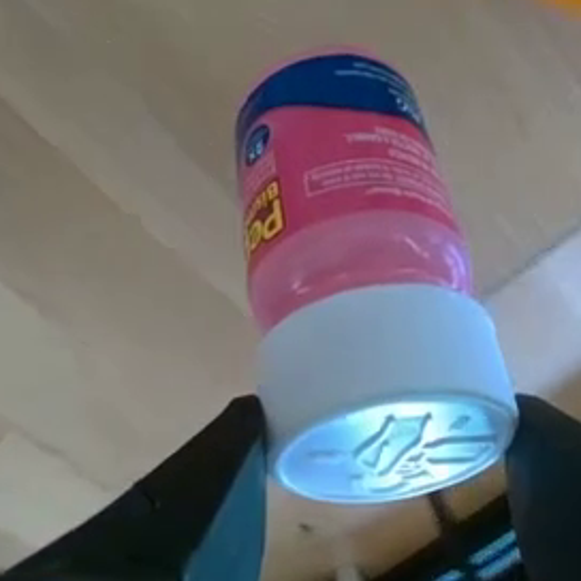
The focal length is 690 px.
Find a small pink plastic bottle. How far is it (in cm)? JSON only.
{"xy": [347, 176], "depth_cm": 10.2}
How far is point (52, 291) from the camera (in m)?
0.210
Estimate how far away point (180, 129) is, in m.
0.192
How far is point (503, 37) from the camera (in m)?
0.192
